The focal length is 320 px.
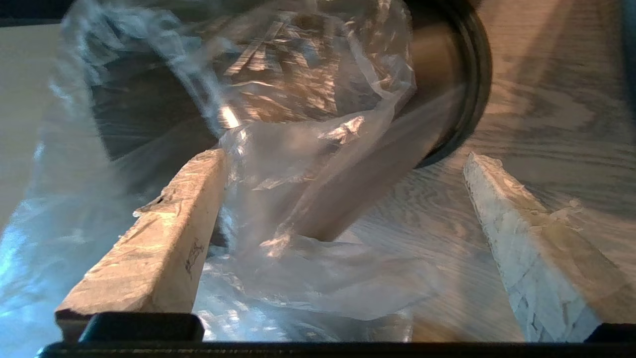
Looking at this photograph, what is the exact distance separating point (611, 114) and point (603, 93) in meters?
0.020

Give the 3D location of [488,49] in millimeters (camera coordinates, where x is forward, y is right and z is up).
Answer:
(329, 176, 136)

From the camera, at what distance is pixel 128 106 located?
0.808 ft

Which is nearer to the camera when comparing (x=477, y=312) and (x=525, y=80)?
(x=525, y=80)

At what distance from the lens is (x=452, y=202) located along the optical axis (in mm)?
423

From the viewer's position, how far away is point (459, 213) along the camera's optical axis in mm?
423

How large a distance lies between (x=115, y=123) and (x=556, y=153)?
0.414 meters

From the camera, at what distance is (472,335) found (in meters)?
0.477

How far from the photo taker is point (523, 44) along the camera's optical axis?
0.313m

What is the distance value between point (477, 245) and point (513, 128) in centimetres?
16.3

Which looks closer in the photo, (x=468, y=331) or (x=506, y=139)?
(x=506, y=139)

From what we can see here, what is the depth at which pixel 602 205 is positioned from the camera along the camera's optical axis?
12.46 inches

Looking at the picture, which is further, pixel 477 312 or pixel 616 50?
pixel 477 312

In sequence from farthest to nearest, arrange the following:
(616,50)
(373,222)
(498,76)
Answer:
(373,222) → (498,76) → (616,50)

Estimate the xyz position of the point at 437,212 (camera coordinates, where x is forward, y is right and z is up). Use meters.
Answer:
(0.444, 0.164, -0.044)

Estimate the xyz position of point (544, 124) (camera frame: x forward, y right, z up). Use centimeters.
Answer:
(32.5, 23.3, 5.8)

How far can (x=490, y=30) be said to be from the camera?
1.076 ft

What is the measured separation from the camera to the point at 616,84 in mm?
281

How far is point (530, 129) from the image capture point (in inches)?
13.22

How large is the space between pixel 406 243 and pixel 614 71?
319mm

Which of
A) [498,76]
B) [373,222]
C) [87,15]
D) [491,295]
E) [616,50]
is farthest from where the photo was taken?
[373,222]

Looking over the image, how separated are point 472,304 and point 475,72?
32.3 centimetres

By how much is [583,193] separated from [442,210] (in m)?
0.154
